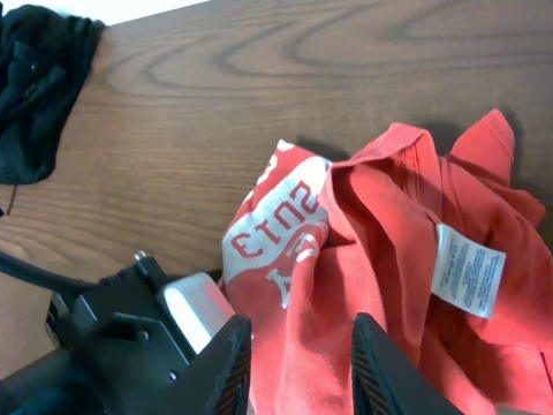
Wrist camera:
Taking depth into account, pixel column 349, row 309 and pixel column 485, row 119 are 162 millimetres apart.
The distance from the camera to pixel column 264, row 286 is 225 millimetres.
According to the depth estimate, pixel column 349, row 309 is 181 millimetres from the camera.
